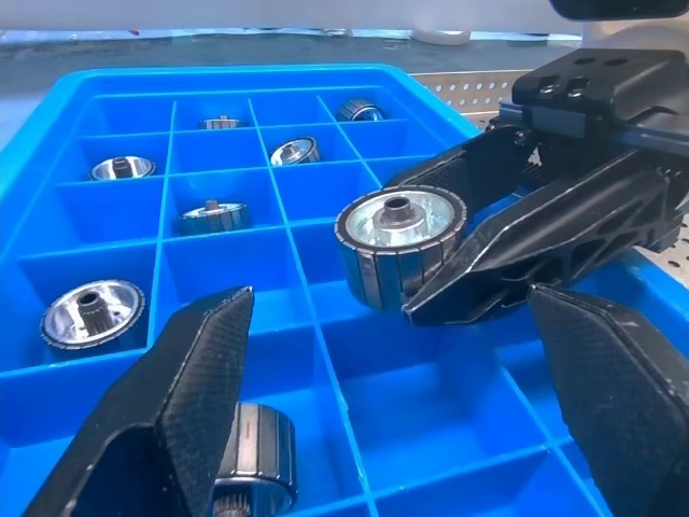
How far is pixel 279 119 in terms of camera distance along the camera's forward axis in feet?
0.993

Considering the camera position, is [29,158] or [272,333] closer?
[272,333]

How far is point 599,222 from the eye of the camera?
0.107 metres

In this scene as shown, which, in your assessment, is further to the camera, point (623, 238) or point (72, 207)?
point (72, 207)

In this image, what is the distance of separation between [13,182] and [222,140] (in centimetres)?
11.3

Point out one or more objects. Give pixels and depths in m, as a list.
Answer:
- roller (253, 458): 0.109 m

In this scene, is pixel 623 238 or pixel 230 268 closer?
pixel 623 238

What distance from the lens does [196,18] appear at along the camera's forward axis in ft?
1.782

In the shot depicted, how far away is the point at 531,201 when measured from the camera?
0.367 ft

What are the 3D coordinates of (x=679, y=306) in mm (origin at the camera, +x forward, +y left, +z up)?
(124, -100, -13)

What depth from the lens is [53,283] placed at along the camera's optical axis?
0.160m

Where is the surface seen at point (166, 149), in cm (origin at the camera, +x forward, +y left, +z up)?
(25.0, 10.6, 6.8)

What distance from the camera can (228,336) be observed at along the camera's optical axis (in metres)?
0.084

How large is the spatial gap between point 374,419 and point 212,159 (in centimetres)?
18.5

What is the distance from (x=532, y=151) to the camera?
16.1 centimetres

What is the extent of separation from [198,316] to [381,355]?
3.72 inches

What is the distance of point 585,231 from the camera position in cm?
10.6

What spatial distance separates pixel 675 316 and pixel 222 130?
23.4 cm
